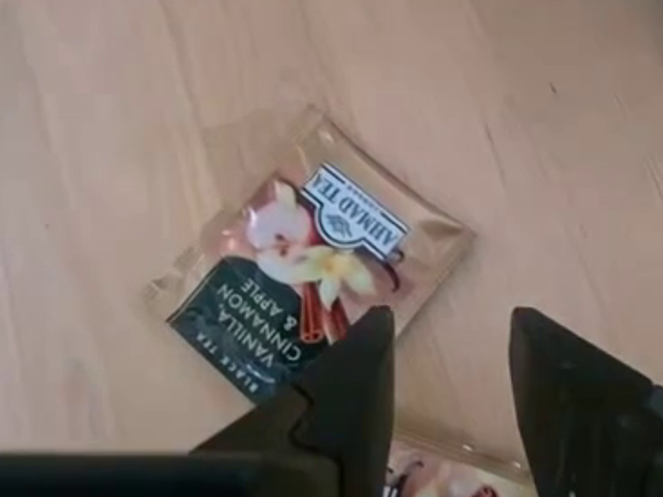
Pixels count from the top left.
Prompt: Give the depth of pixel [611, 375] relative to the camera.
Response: I'd say 7.3 cm.

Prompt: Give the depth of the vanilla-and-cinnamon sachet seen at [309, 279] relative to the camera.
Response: It's 17.4 cm away.

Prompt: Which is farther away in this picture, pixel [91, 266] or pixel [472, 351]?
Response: Pixel [91, 266] is further.

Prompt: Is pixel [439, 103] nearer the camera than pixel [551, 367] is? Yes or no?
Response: no

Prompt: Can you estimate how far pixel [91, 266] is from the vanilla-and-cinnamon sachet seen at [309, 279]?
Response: 6.8 cm or so.

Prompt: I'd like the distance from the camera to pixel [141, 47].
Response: I'd estimate 20.1 cm.

